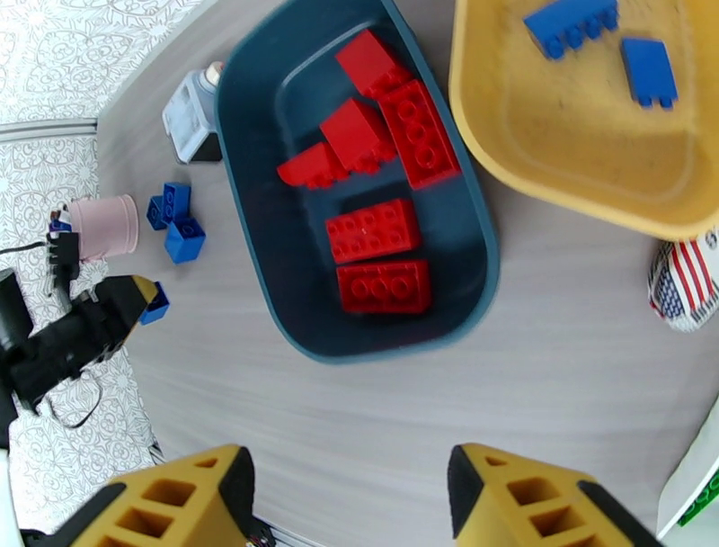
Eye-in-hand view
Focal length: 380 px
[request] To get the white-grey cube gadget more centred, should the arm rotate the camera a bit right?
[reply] no
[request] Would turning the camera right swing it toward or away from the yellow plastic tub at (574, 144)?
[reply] toward
